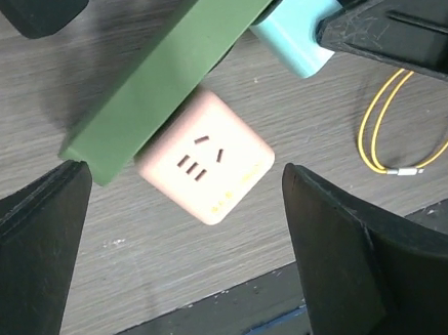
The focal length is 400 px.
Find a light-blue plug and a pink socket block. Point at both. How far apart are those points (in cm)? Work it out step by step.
Light-blue plug: pixel (287, 27), depth: about 20.6 cm
Pink socket block: pixel (207, 158), depth: about 20.6 cm
Gap in the image plane: about 7.8 cm
Depth gap = 20.6 - 20.6 = 0.0 cm
Total distance = sqrt(gap in the image plane^2 + depth gap^2) = sqrt(7.8^2 + 0.0^2) = 7.8 cm
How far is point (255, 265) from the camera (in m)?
0.335
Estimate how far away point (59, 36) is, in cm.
21.7
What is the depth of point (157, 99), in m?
0.190
